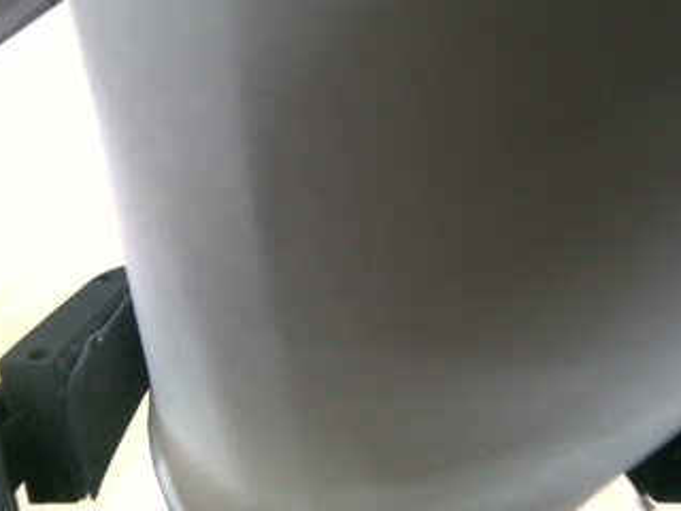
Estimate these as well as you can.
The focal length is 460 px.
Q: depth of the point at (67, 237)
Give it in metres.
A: 0.302
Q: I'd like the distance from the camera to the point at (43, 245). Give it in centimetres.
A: 29.7
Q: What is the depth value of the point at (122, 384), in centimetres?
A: 7.7
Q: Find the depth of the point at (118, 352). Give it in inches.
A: 3.0
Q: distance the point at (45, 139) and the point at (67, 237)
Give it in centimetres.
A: 10.0
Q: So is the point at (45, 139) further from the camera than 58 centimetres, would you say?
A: No.
